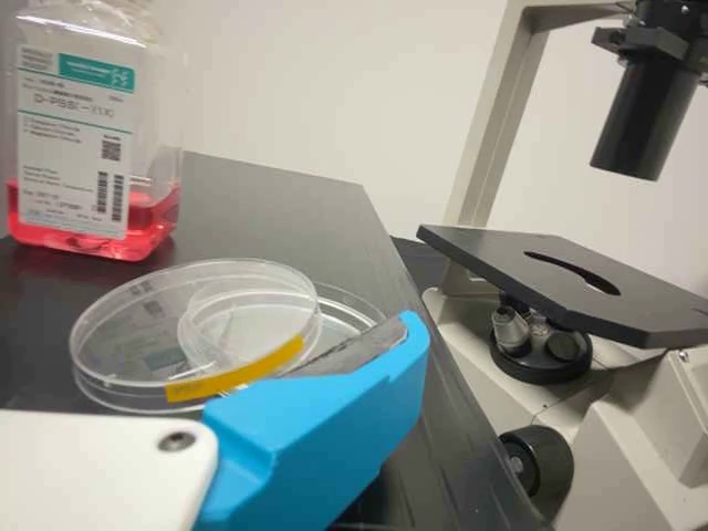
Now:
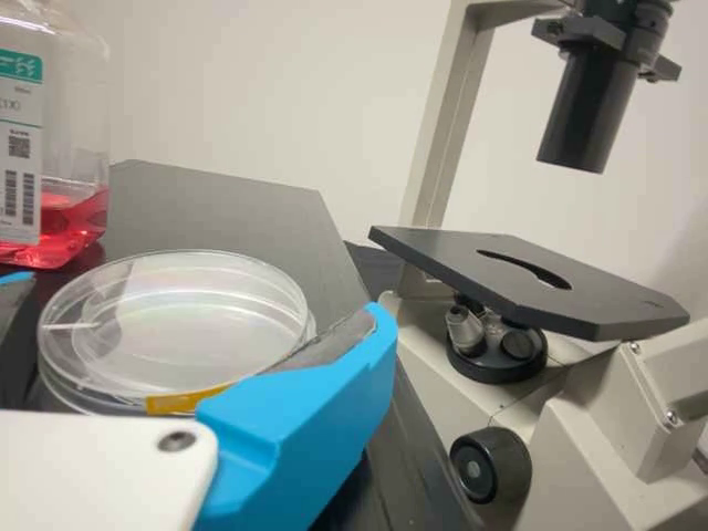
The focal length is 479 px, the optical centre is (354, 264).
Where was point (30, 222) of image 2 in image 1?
[118, 219]
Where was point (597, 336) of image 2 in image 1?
[647, 344]
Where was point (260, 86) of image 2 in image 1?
[308, 81]
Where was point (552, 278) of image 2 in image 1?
[601, 282]
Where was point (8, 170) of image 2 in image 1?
[100, 172]
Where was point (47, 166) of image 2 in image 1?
[134, 168]
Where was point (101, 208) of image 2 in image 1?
[173, 204]
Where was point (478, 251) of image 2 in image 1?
[525, 253]
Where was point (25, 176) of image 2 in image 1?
[116, 177]
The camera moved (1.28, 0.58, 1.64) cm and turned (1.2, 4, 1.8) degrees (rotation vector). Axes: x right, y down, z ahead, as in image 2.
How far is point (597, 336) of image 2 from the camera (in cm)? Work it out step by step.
Same point in image 1: (647, 344)
Lens distortion: small
Without the rotation = (647, 344) rotated by (-1.2, -4, -1.8) degrees = (606, 343)
Shift in x = 606 − 597 = 9 px, too small to triangulate
Depth ≈ 28.8 cm
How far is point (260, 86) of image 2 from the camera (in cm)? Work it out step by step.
Same point in image 1: (308, 81)
Lens distortion: small
Without the rotation = (308, 81) rotated by (-1.2, -4, -1.8) degrees = (269, 93)
Shift in x = 269 − 260 = 9 px, too small to triangulate
Depth ≈ 89.3 cm
